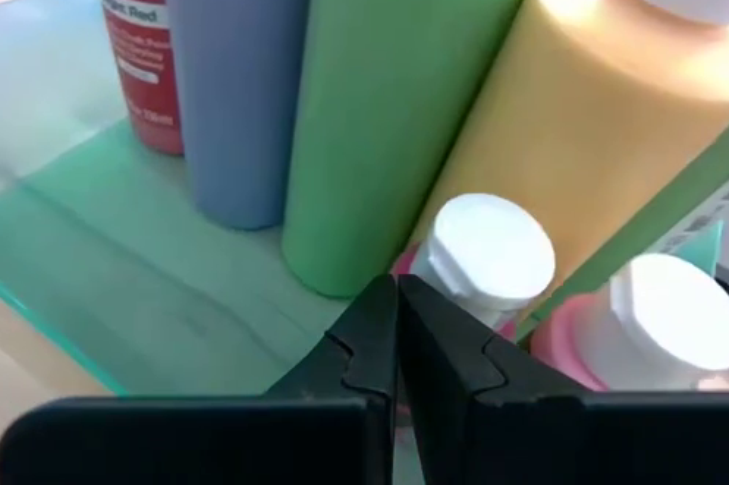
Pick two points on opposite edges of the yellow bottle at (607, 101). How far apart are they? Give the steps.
Physical size ≈ 4.4 cm
Opposite edges: (502, 51), (705, 148)
Apparent size = √((705 - 502)² + (148 - 51)²) = 225 px
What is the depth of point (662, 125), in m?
0.085
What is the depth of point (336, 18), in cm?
10.5
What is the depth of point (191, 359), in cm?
16.8
